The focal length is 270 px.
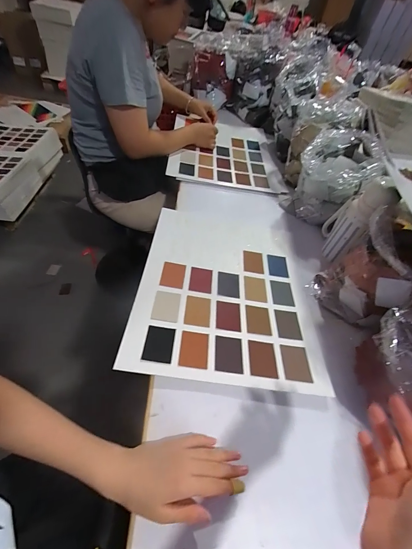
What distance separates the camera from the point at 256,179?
2.904ft

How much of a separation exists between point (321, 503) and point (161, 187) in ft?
2.830

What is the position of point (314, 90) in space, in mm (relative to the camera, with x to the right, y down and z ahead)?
(417, -711, 1042)

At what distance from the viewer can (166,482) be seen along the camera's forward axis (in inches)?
12.58

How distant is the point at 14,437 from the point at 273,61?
136.4 centimetres

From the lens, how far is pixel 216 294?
556 mm

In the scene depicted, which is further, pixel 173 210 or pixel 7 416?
pixel 173 210

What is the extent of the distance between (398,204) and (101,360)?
4.203ft

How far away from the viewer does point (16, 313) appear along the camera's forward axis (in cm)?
120.6

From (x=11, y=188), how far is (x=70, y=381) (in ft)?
3.397

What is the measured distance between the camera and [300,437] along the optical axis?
0.409 meters

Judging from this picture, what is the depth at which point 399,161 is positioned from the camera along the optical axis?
1.165 m

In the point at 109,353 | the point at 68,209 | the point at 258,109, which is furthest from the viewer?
the point at 68,209

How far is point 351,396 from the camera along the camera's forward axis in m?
0.456

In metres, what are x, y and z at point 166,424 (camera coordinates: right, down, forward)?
(-0.057, 0.217, 0.390)

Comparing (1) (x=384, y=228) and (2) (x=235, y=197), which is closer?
(1) (x=384, y=228)

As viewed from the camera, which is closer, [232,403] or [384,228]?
[232,403]

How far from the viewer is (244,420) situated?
0.407m

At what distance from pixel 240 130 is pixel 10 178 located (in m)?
1.214

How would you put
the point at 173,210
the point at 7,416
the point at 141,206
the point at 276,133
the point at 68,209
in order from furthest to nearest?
the point at 68,209 > the point at 276,133 > the point at 141,206 > the point at 173,210 > the point at 7,416

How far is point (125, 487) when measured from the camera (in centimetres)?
31.6

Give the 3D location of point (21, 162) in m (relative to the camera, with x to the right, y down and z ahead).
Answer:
(-1.025, -0.622, 1.504)

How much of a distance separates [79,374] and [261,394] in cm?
109.3
